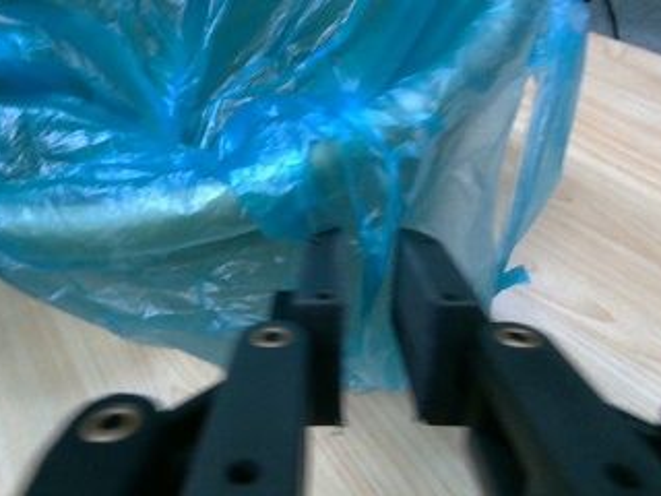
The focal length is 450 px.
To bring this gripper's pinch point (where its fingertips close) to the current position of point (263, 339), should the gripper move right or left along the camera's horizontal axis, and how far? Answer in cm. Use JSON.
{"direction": "left", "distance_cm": 1.7}

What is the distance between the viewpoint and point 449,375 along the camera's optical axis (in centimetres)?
7.5

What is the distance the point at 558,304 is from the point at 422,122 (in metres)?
0.218

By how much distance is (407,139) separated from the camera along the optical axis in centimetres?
9.9

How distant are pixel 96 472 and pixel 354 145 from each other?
7.1cm

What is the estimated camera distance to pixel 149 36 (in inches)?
8.46

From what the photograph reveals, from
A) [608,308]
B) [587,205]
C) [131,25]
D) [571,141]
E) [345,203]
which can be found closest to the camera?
[345,203]

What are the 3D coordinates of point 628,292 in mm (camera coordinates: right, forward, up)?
(179, 271, -27)

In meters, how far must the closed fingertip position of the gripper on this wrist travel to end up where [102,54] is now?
0.181

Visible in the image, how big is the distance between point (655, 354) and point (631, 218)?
0.317ft

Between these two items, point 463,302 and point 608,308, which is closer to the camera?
point 463,302

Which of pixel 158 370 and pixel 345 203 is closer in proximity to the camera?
pixel 345 203

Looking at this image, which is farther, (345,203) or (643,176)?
(643,176)

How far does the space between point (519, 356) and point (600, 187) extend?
0.308 metres

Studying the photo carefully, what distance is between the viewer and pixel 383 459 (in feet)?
0.783

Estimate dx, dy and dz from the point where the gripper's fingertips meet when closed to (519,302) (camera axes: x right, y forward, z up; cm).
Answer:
(10.9, 16.6, -2.7)

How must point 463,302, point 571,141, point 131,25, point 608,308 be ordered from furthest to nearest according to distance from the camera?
point 571,141 > point 608,308 > point 131,25 > point 463,302

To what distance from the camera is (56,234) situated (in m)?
0.100

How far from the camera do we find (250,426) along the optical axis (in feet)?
0.175

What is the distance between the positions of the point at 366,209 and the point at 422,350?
36 mm

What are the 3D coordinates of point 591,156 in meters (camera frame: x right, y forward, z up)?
(0.195, 0.336, 0.069)

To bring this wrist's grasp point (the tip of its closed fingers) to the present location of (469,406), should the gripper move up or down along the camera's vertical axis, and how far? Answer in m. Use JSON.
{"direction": "down", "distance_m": 0.020}

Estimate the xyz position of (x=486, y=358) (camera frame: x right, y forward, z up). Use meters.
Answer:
(0.023, 0.066, -0.016)

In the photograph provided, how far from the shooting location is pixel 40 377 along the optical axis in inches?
11.83

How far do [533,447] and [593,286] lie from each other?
26.4 cm

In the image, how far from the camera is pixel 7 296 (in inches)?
13.69

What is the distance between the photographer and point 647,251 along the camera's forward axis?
0.284m
